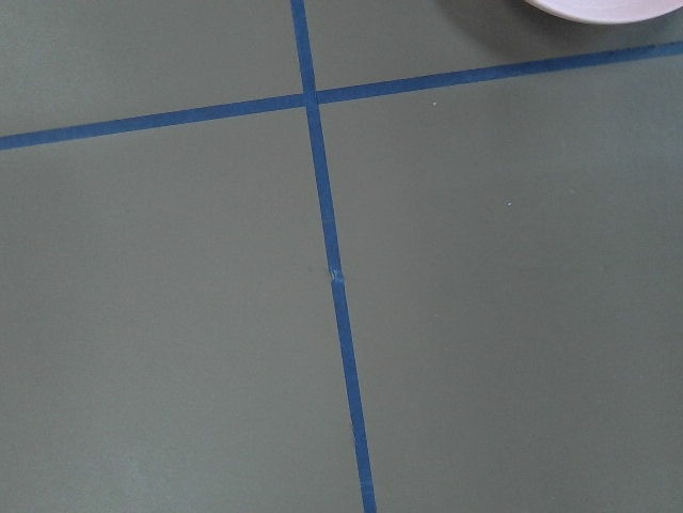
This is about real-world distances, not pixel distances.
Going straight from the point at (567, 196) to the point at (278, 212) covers 22.2 cm.
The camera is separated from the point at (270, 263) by 38.1 cm.
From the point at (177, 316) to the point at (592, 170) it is 33.8 cm.
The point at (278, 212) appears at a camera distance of 37.9 cm.
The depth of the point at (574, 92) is 37.7 cm.
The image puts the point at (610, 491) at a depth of 39.5 cm.
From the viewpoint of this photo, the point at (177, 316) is 38.2 cm away.
